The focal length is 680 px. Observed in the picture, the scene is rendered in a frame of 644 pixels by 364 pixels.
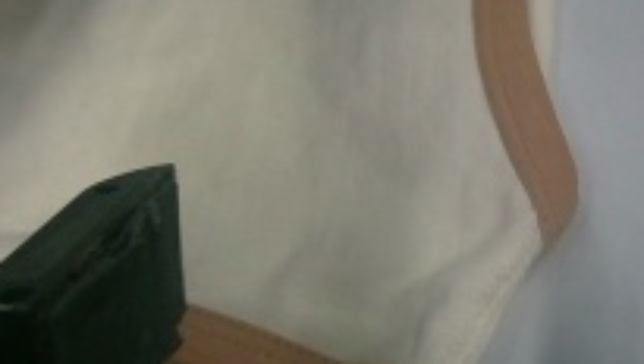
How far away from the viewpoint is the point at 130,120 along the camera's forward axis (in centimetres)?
16.6

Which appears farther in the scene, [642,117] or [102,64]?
[102,64]

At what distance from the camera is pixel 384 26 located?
6.55 inches

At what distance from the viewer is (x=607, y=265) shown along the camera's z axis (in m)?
0.130

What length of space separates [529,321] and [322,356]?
40 millimetres

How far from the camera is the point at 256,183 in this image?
0.152m

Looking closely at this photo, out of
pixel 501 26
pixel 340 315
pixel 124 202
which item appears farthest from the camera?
pixel 501 26

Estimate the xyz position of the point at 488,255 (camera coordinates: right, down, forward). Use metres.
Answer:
(0.034, 0.015, 0.135)

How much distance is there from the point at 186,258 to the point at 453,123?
6.5 cm

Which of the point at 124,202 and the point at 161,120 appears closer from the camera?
the point at 124,202

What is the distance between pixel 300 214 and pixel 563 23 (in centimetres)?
7.7

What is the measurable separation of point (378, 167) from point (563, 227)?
0.041 m

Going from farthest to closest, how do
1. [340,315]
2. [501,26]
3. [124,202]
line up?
[501,26], [340,315], [124,202]

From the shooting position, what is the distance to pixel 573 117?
0.479 ft

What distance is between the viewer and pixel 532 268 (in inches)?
5.21

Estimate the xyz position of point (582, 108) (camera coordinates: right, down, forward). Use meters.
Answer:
(0.058, -0.016, 0.147)

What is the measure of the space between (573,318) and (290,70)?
0.086 metres

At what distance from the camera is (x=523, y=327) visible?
12.7 cm

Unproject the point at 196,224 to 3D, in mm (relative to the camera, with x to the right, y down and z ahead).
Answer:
(-27, 9, 150)

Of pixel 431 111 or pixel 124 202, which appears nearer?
pixel 124 202

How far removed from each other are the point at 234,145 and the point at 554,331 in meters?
0.080

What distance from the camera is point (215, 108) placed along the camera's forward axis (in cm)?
16.4

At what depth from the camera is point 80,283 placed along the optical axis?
0.238ft
